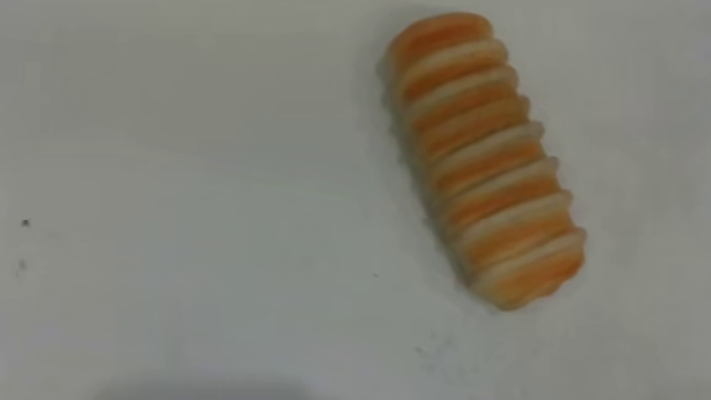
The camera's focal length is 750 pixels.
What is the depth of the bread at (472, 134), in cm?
31.0
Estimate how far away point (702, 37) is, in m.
0.386
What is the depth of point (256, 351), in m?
0.320
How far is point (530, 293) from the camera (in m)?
0.310
